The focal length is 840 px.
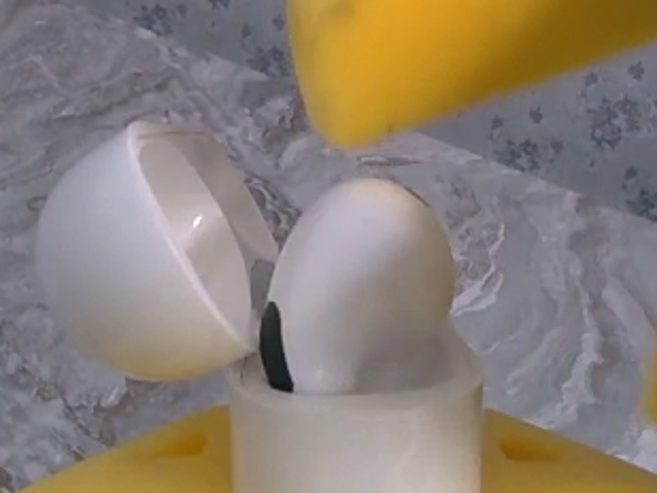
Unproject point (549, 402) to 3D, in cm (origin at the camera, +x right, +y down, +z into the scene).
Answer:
(11.7, 8.2, 45.5)

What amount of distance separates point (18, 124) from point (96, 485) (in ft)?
1.652

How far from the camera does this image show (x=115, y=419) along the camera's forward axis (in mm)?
384

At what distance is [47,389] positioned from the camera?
1.270 ft

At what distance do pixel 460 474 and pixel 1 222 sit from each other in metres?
0.441

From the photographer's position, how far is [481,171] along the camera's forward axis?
0.613 m

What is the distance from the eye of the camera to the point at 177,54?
0.643 metres

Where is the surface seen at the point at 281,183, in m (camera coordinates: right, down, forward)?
(-0.031, -0.042, 0.546)

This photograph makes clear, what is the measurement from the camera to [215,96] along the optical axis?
608mm

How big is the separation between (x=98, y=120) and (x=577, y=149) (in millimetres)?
376

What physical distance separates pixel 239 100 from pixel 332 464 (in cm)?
56.8

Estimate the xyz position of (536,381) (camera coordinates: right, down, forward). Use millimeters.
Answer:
(113, 72, 465)

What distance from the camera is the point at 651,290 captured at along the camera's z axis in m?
0.548

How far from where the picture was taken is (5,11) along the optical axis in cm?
63.3

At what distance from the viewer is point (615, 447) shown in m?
0.442

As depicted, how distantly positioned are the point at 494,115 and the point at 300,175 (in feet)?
0.674

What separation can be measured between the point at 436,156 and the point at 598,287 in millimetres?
152

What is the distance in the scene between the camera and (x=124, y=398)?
393 millimetres
